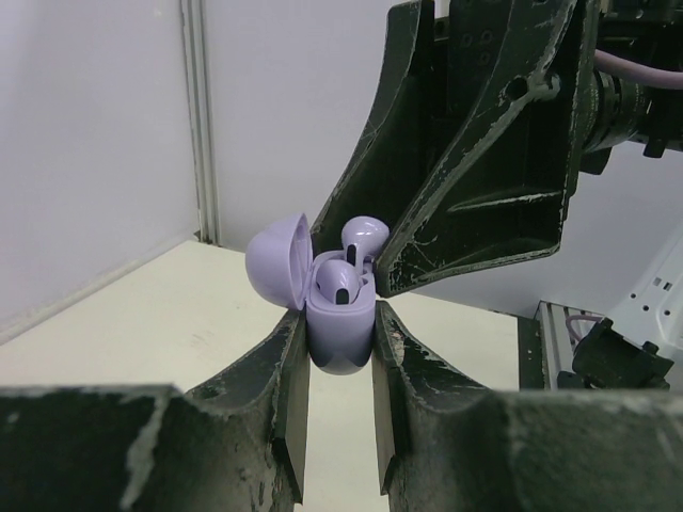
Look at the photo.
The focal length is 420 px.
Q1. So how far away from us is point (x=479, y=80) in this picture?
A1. 17.4 cm

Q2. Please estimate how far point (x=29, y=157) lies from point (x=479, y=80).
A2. 63.8 cm

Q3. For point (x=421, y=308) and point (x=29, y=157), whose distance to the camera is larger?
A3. point (x=421, y=308)

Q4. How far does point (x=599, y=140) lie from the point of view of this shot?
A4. 19.1 cm

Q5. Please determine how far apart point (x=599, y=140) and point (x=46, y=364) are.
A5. 66.6 cm

